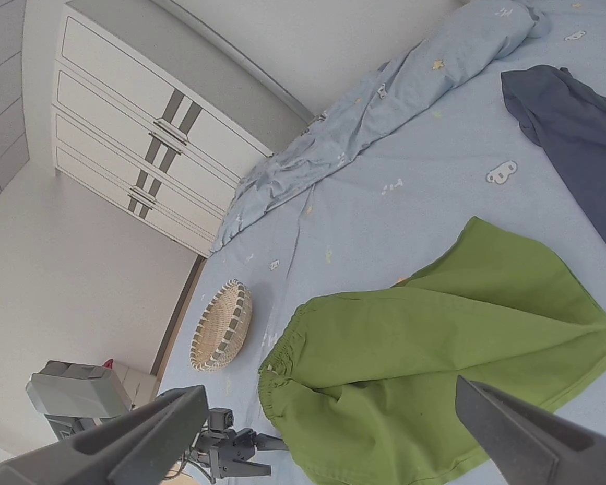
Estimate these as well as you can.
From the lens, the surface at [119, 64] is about 116.3 centimeters away.
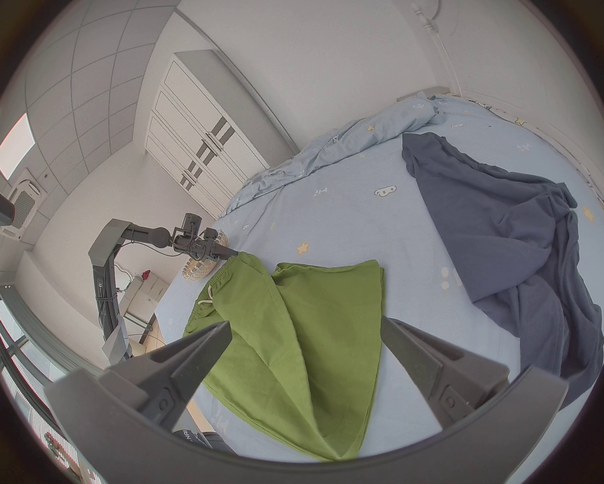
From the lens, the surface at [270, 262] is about 42.1 centimeters away.
